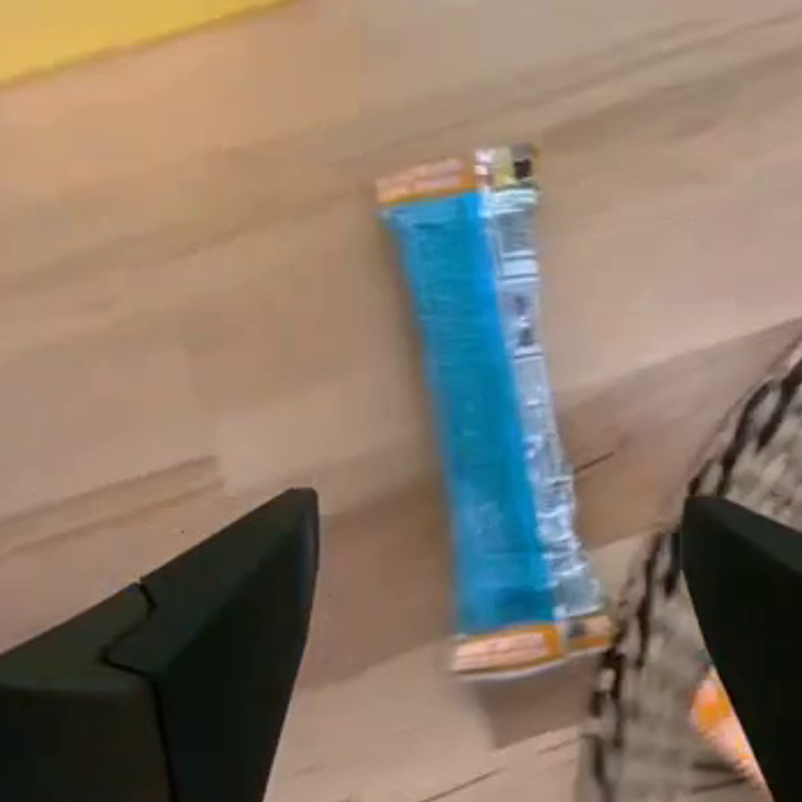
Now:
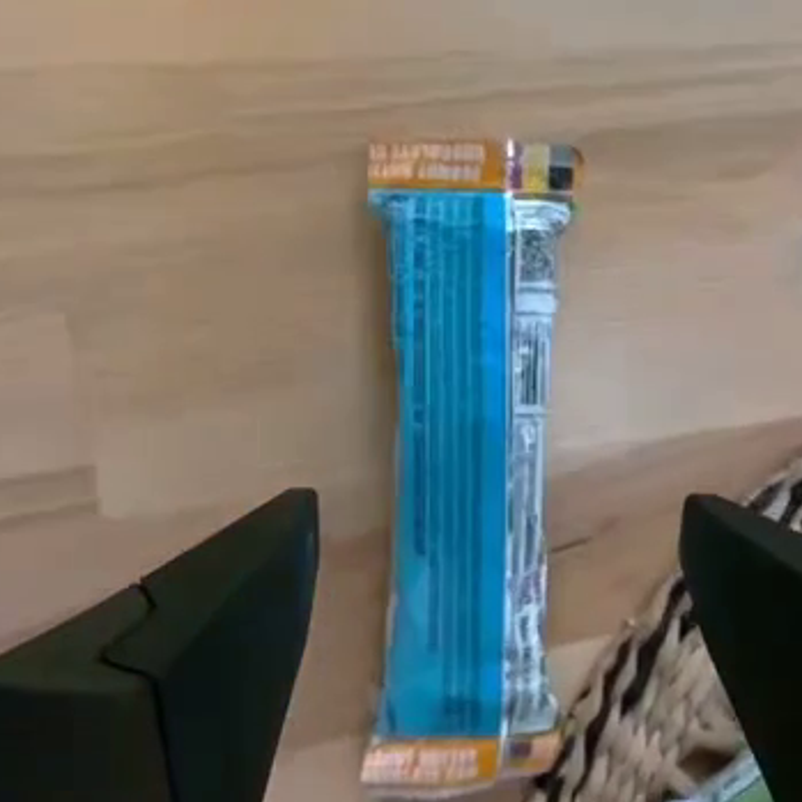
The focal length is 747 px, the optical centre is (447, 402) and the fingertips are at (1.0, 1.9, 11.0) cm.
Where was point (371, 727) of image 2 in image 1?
[455, 625]
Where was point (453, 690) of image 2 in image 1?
[511, 585]
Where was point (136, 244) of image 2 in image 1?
[226, 282]
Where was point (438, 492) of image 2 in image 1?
[470, 427]
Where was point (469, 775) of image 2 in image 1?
[541, 655]
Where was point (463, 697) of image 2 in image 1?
[520, 590]
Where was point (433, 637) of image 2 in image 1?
[487, 543]
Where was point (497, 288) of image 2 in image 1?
[485, 263]
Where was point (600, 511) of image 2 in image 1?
[617, 430]
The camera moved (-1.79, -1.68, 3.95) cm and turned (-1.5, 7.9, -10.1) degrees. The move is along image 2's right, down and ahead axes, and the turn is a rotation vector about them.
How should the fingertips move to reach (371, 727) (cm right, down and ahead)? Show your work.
Match in image 1: (455, 625)
Lens distortion: small
Without the rotation = (455, 625) rotated by (1.5, -7.9, 10.1) degrees = (314, 595)
Shift in y = 595 − 727 = -132 px
Pixels from centre = 595 − 402 = 193 px
Depth = (focal length × move down − pixels from centre × move ahead) ÷ shift = (747 × (-1.68) − 193 × 3.95) ÷ (-132) = (-1254.96 − 762.35) ÷ (-132) = -2017.31 ÷ (-132) = 15.3 cm
Right of the camera = (x − centre x) × depth ÷ focal length = (371 − 447) × 15.3 ÷ 747 = -1.6 cm
Down from the camera = (y − centre y) × depth ÷ focal length = (727 − 402) × 15.3 ÷ 747 = 6.7 cm
Offset = (right, down, depth) − fingertips = (-1.6, 6.7, 15.3) − (1.0, 1.9, 11.0) = (-2.6, 4.8, 4.3) cm
Would closing now pinch that exact spot? no
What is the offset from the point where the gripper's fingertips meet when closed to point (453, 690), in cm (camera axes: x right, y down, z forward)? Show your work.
Match in image 1: (511, 585)
Lens distortion: small
Without the rotation = (511, 585) rotated by (1.5, -7.9, 10.1) degrees = (377, 564)
Shift in y = 564 − 690 = -126 px
Pixels from centre = 564 − 402 = 162 px
Depth = (focal length × move down − pixels from centre × move ahead) ÷ shift = (747 × (-1.68) − 162 × 3.95) ÷ (-126) = (-1254.96 − 639.9) ÷ (-126) = -1894.86 ÷ (-126) = 15.0 cm
Right of the camera = (x − centre x) × depth ÷ focal length = (453 − 447) × 15.0 ÷ 747 = 0.1 cm
Down from the camera = (y − centre y) × depth ÷ focal length = (690 − 402) × 15.0 ÷ 747 = 5.8 cm
Offset = (right, down, depth) − fingertips = (0.1, 5.8, 15.0) − (1.0, 1.9, 11.0) = (-0.9, 3.9, 4.0) cm
Would closing now pinch that exact spot? no
